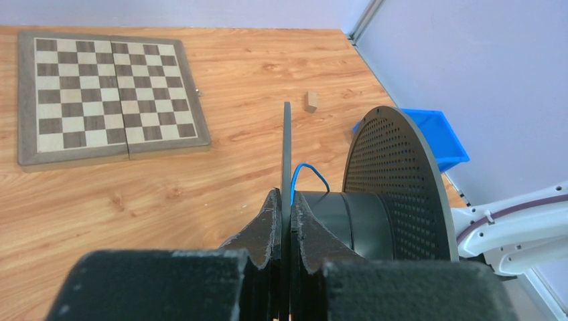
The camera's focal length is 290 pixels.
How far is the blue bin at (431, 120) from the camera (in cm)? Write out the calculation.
Actual size ≈ 15.8 cm
Edge pixels: (421, 109), (455, 164)
Size in the image = √((455 - 421)² + (164 - 109)²) = 65 px
Depth = focal length · actual size / size in the image = 290 · 15.8 / 65 = 70.5 cm
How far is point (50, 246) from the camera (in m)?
0.403
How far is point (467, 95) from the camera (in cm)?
79.3
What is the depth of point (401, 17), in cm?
89.7
